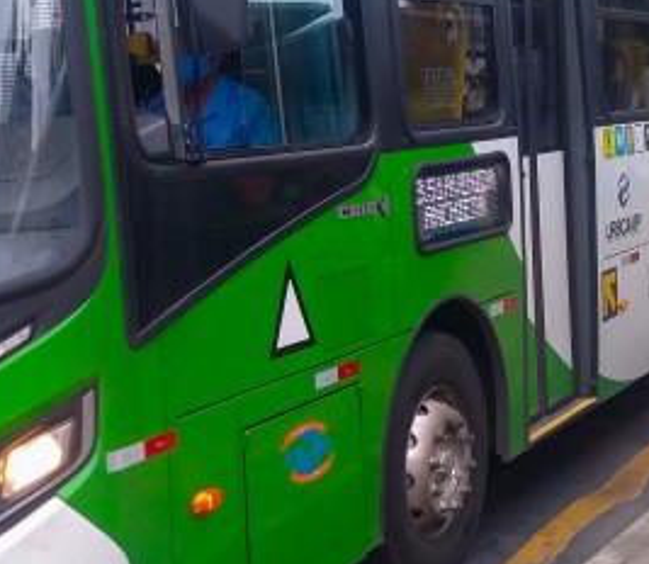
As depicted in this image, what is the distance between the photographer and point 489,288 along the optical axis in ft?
19.9

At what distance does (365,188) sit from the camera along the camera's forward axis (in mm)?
5028

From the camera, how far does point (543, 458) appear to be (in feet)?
26.8

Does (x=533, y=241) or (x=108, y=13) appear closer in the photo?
(x=108, y=13)

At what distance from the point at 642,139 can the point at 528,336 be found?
197 cm

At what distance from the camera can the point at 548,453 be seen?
829 cm

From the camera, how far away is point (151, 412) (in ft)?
12.5

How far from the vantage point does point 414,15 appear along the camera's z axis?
550 cm

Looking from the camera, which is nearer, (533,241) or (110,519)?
(110,519)

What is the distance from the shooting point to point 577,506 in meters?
7.13

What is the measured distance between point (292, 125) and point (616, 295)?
3378 mm

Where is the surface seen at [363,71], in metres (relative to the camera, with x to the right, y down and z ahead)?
(0.13, -0.75, 5.12)

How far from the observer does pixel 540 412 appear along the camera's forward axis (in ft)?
22.0

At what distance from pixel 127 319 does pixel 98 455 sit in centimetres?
37

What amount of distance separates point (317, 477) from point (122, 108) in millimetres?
1568

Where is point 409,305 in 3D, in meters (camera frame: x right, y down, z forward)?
(0.31, 0.09, 5.34)

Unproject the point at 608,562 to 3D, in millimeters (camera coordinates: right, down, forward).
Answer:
(1175, 1171, 6019)

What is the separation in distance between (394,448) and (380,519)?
0.27 meters

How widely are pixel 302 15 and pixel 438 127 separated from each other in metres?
1.06

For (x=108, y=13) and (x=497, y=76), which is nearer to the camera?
(x=108, y=13)

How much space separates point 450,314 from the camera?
583cm
